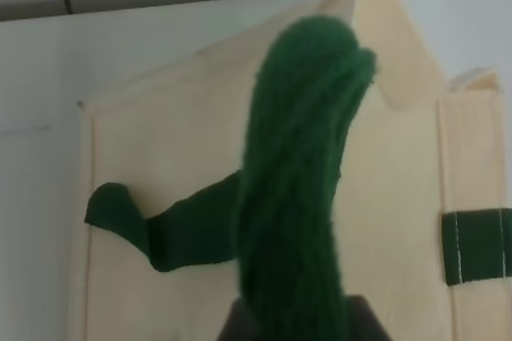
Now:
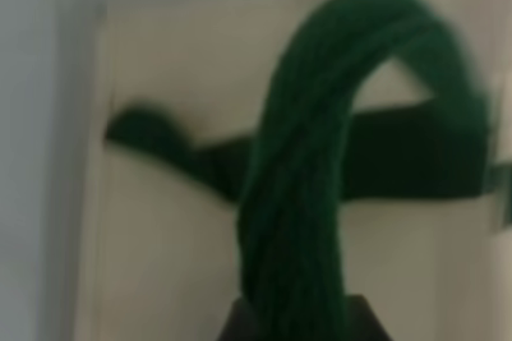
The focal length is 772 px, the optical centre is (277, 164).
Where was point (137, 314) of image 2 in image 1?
out of view
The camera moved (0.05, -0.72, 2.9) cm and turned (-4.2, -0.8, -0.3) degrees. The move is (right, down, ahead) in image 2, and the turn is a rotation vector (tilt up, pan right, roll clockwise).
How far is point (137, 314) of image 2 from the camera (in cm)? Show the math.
Same point in image 1: out of view, so can't triangulate
Estimated depth ≈ 38.9 cm
